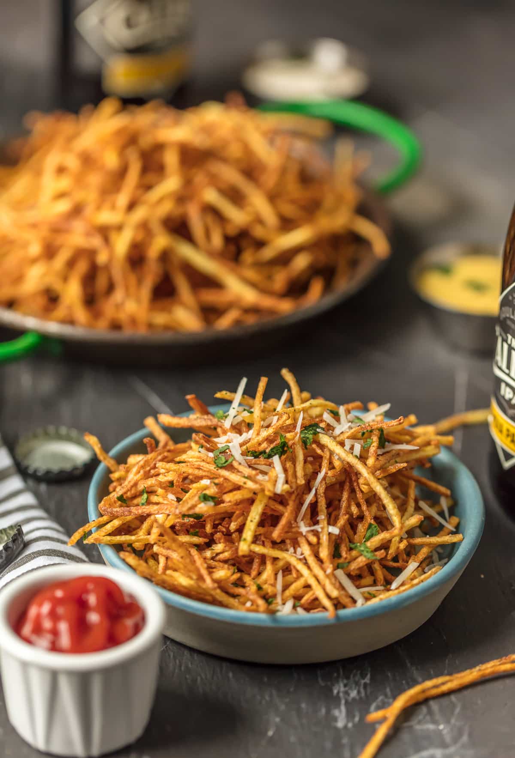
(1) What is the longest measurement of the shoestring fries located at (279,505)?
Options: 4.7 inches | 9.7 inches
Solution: 4.7 inches
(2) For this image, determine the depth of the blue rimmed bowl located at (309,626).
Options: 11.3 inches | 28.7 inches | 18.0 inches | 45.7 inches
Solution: 18.0 inches
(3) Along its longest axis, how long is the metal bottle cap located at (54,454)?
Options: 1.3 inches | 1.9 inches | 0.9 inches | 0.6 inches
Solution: 1.3 inches
